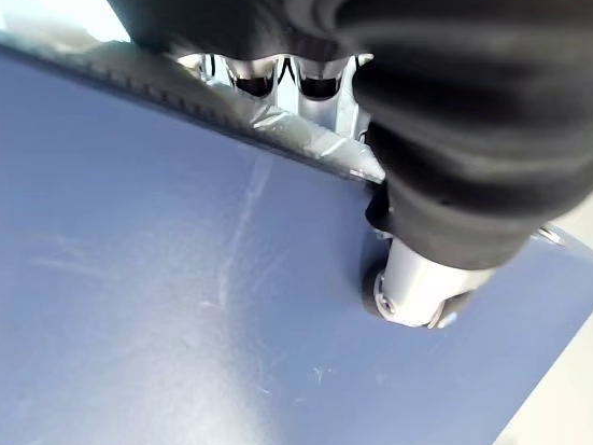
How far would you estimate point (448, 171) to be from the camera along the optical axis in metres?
0.07

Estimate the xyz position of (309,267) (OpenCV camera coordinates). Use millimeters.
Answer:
(4, 15, 105)

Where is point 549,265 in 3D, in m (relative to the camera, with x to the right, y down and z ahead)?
(0.115, 0.020, 0.147)

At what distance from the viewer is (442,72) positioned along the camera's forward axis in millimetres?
61

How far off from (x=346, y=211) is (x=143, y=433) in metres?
0.11

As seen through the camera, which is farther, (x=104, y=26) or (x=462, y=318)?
(x=462, y=318)

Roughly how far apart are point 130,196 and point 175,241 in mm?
21

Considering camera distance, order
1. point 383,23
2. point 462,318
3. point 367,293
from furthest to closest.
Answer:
1. point 462,318
2. point 367,293
3. point 383,23

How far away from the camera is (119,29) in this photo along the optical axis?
0.08 meters

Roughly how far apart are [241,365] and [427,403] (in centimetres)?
9.8

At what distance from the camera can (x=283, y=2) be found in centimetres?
7.2

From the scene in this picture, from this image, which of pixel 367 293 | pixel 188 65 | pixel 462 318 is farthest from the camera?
pixel 462 318

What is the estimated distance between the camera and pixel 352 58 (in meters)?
0.13

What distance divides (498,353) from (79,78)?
0.19 m

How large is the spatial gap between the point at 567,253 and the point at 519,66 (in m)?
0.14

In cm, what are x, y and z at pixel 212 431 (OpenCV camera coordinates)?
(-3.2, 7.9, 12.2)

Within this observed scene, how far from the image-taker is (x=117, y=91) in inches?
2.99

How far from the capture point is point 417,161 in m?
0.07

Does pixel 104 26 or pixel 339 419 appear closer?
pixel 104 26

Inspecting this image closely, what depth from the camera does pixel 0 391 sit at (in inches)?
4.52

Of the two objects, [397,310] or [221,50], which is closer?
[221,50]

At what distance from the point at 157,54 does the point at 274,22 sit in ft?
0.10

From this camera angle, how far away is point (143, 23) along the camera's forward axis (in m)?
0.07
